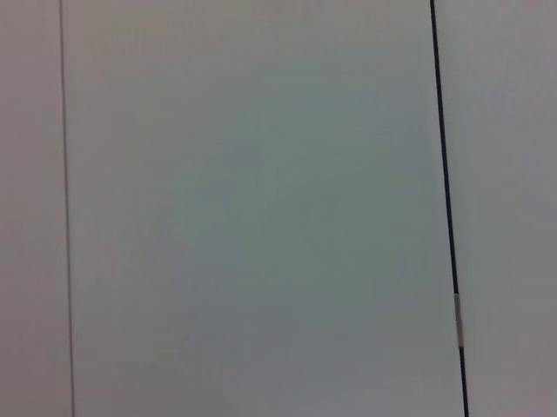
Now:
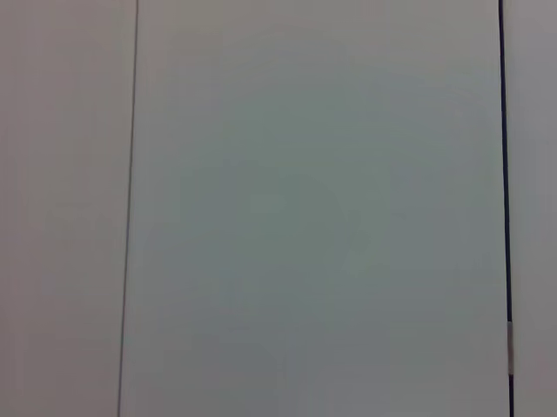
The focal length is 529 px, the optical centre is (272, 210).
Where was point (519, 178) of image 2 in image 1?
[458, 152]
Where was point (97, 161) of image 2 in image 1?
[28, 158]
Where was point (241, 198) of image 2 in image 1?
[183, 188]
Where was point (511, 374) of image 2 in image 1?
[461, 346]
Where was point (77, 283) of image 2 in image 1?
[17, 288]
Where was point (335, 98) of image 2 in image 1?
[273, 80]
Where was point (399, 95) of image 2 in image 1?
[336, 74]
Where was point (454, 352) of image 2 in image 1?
[404, 330]
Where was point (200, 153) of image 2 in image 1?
[137, 144]
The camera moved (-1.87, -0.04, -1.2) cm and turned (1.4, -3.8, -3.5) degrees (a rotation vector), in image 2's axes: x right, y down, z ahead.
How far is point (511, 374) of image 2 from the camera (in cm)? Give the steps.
In image 1: (461, 346)
Lens distortion: small
Corrected for the turn = (461, 346) rotated by (-1.4, 3.8, 3.5) degrees = (494, 376)
Shift in x = 494 − 511 = -17 px
Pixels from centre = 494 − 272 = 222 px
Depth = (focal length × move right − pixels from centre × move ahead) ÷ shift = (529 × (-1.87) − 222 × (-1.2)) ÷ (-17) = (-989.23 − (-266.4)) ÷ (-17) = -722.83 ÷ (-17) = 42.5 cm
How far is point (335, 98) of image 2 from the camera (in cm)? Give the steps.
In image 1: (273, 80)
Lens distortion: small
Corrected for the turn = (273, 80) rotated by (-1.4, 3.8, 3.5) degrees = (316, 95)
Shift in x = 316 − 335 = -19 px
Pixels from centre = 316 − 272 = 44 px
Depth = (focal length × move right − pixels from centre × move ahead) ÷ shift = (529 × (-1.87) − 44 × (-1.2)) ÷ (-19) = (-989.23 − (-52.8)) ÷ (-19) = -936.43 ÷ (-19) = 49.3 cm
